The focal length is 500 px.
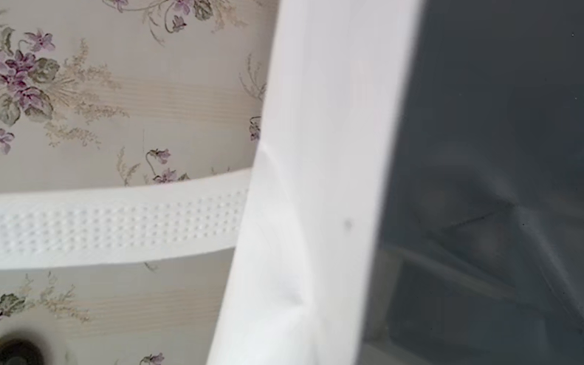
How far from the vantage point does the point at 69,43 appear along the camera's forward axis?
49.2cm

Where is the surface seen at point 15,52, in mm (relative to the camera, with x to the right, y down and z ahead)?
(-265, -117, 468)

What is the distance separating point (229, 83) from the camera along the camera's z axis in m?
0.575

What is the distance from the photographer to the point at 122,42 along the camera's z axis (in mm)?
516

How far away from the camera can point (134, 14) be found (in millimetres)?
520

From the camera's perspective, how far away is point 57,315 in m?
0.496

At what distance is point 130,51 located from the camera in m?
0.521

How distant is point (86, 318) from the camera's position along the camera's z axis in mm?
510

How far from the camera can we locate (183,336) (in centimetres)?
56.3

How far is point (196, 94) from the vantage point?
557 mm
